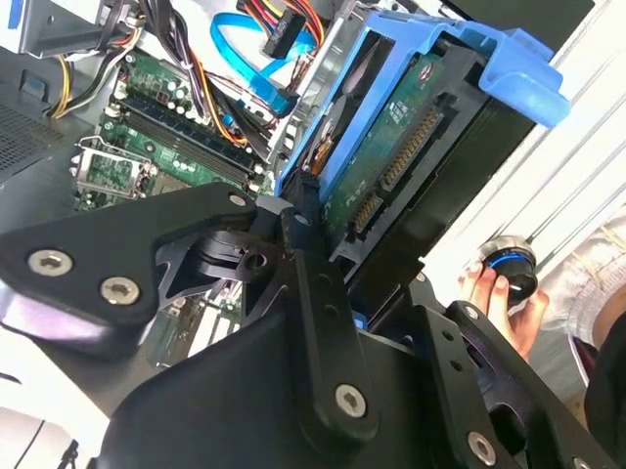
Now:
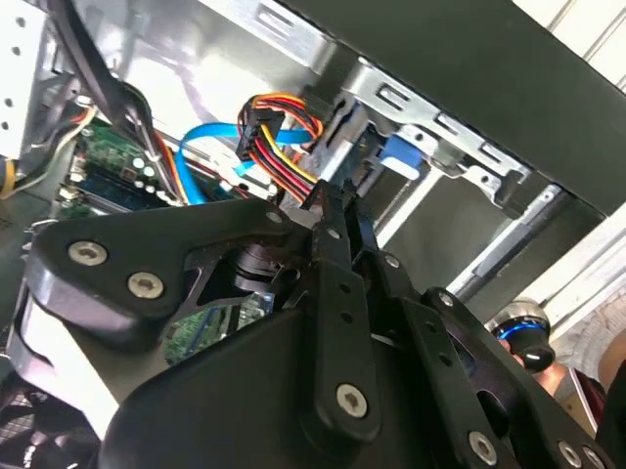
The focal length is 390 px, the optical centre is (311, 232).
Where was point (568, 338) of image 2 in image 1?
[564, 301]
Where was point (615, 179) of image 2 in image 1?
[545, 36]
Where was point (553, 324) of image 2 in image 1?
[539, 262]
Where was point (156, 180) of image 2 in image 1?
[185, 102]
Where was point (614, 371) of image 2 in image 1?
[607, 329]
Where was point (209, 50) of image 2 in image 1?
out of view
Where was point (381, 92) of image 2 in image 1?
out of view
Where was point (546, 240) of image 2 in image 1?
hidden
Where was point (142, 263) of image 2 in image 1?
on the gripper
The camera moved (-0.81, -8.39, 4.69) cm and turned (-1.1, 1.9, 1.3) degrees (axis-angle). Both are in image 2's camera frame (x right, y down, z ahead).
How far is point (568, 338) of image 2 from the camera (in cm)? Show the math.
In image 1: (564, 301)
Lens distortion: small
With the camera's turn undone = (564, 301) rotated by (1.1, -1.9, -1.3) degrees = (547, 286)
Parallax in y = 286 − 338 = -52 px
Pixels from centre = 286 − 232 = 54 px
Depth = (focal length × move down − pixels from centre × move ahead) ÷ parallax = (390 × (-8.39) − 54 × 4.69) ÷ (-52) = (-3272.1 − 253.26) ÷ (-52) = -3525.36 ÷ (-52) = 67.8 cm
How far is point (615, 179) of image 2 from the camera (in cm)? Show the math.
In image 1: (545, 36)
Lens distortion: small
With the camera's turn undone = (545, 36) rotated by (1.1, -1.9, -1.3) degrees = (525, 25)
Parallax in y = 25 − 179 = -154 px
Pixels from centre = 25 − 232 = -207 px
Depth = (focal length × move down − pixels from centre × move ahead) ÷ parallax = (390 × (-8.39) − (-207) × 4.69) ÷ (-154) = (-3272.1 − (-970.83)) ÷ (-154) = -2301.27 ÷ (-154) = 14.9 cm
